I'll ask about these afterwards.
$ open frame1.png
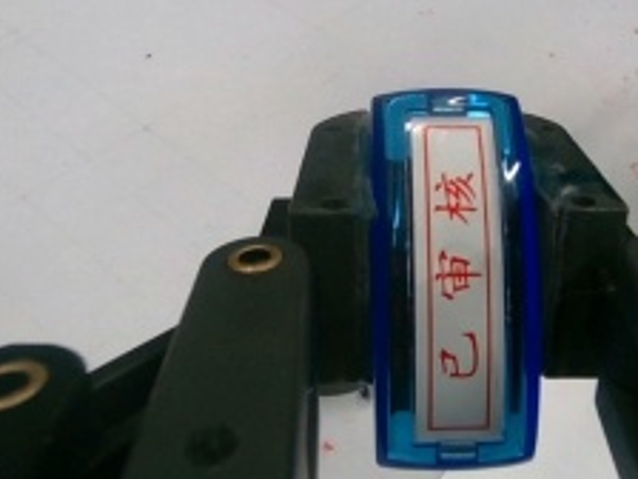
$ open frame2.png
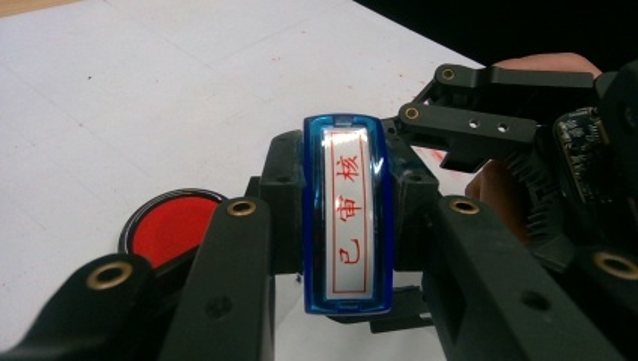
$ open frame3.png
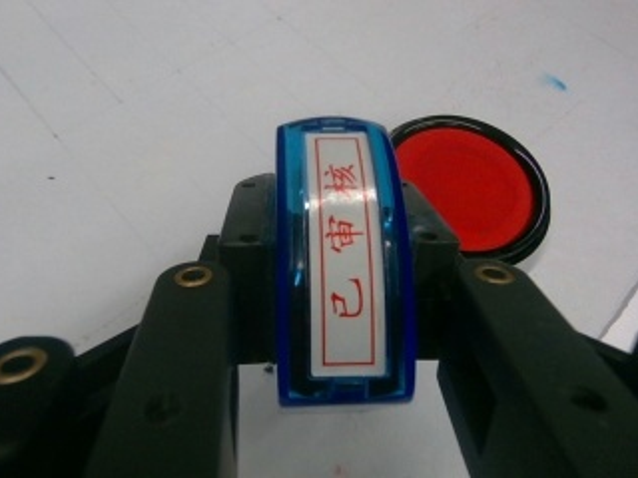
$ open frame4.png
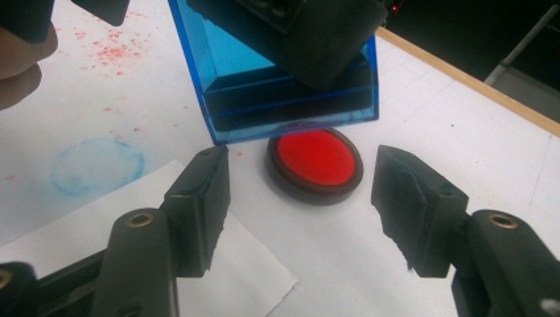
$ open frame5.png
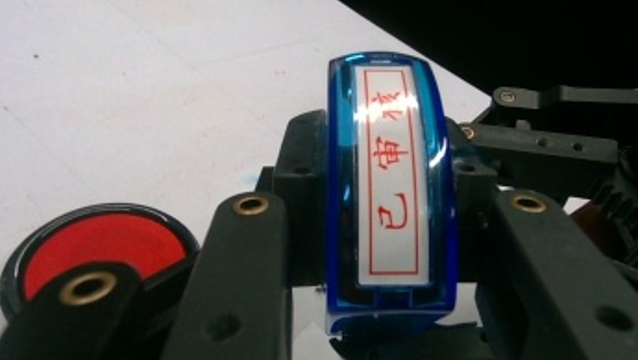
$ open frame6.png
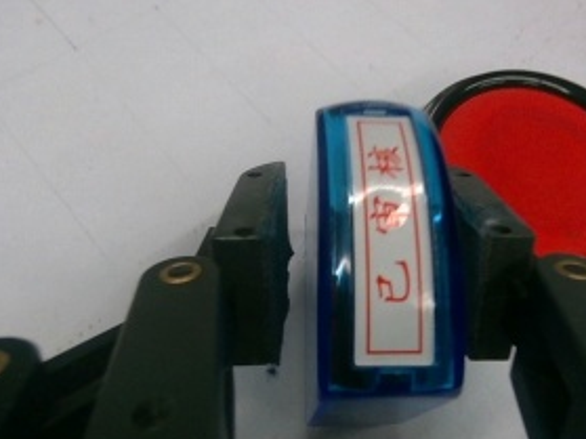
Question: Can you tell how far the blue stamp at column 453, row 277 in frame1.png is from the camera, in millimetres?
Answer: It's roughly 86 millimetres from the lens.

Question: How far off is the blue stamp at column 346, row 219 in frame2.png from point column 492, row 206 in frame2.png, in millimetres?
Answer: The distance is about 98 millimetres.

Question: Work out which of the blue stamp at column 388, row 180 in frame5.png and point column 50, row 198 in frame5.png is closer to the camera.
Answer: Looks like the blue stamp at column 388, row 180 in frame5.png.

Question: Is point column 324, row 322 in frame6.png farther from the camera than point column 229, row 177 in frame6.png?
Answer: no

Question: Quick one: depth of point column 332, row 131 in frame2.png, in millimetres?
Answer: Roughly 96 millimetres from the viewpoint.

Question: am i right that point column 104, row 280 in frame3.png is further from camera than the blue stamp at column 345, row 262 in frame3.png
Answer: yes

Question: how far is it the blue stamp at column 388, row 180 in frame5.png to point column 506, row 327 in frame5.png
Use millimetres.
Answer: 35 millimetres

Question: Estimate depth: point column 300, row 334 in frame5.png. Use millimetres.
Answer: It's about 182 millimetres away.

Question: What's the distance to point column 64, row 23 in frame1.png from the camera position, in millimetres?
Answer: The camera is 341 millimetres from point column 64, row 23 in frame1.png.

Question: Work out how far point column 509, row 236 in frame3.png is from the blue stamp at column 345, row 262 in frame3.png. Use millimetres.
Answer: I'd say 97 millimetres.

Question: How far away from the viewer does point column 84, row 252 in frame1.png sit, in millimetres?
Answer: I'd estimate 253 millimetres.

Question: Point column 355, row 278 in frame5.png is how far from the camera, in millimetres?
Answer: 79 millimetres.

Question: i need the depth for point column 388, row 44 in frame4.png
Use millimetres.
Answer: I'd estimate 397 millimetres.

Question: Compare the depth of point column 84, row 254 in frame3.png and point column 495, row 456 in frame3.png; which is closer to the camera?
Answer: I'd say point column 495, row 456 in frame3.png.

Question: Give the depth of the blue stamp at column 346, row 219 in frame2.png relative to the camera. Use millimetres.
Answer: 87 millimetres.

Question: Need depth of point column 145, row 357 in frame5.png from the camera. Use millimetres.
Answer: That's 64 millimetres.

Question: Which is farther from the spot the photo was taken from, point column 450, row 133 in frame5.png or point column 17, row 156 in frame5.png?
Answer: Point column 17, row 156 in frame5.png lies farther out.

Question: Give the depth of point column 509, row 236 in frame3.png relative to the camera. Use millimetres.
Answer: Point column 509, row 236 in frame3.png sits about 156 millimetres away.

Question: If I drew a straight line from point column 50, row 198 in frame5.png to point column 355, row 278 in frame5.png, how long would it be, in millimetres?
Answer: Just about 177 millimetres.

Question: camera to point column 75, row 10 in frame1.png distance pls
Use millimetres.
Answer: Estimated at 350 millimetres.

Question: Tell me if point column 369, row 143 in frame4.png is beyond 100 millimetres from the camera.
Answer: yes

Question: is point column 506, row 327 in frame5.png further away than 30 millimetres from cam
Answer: yes

